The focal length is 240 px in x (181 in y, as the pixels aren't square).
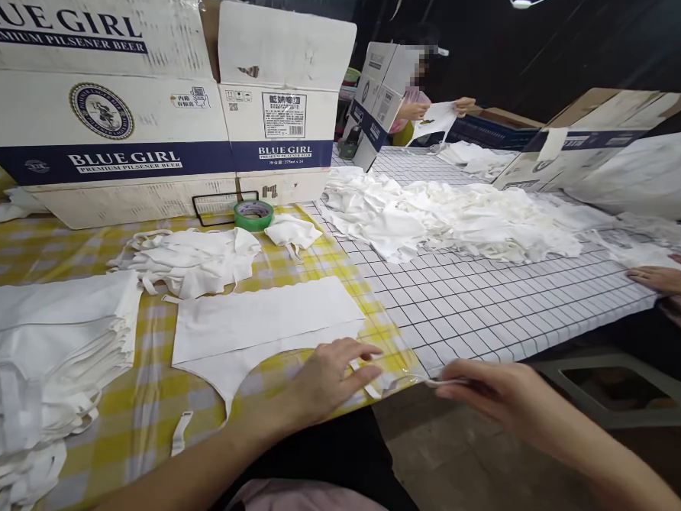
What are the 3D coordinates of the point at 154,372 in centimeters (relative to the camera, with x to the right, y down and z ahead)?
(-26.4, 21.9, 32.5)

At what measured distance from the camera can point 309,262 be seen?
54.6 centimetres

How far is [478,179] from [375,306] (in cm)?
109.0

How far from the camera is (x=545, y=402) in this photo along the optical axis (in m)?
0.23

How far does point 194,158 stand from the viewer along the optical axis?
0.43 meters

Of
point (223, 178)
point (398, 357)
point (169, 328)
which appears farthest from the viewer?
point (223, 178)

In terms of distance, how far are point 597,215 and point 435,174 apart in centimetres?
64.3

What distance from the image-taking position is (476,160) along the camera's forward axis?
50.38 inches

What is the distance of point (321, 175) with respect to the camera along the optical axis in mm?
616

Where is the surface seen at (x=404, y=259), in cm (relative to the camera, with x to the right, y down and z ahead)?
(15.3, 1.0, 63.4)

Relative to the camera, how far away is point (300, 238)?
567mm

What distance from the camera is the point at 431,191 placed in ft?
2.52

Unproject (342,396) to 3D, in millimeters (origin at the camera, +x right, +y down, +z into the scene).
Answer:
(-1, 196, 270)

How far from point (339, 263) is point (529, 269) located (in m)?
0.56

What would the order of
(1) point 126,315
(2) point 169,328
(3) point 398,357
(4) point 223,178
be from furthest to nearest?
1. (4) point 223,178
2. (3) point 398,357
3. (2) point 169,328
4. (1) point 126,315

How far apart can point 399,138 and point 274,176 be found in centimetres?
206.7

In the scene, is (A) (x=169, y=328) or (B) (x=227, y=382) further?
(A) (x=169, y=328)

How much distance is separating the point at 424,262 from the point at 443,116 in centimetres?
104.4

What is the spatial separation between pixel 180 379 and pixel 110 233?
43.1 centimetres

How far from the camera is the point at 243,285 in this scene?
45.9 centimetres

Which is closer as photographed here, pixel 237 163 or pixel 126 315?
pixel 126 315

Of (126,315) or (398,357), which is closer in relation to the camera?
(126,315)

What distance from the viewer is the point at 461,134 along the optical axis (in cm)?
200.9
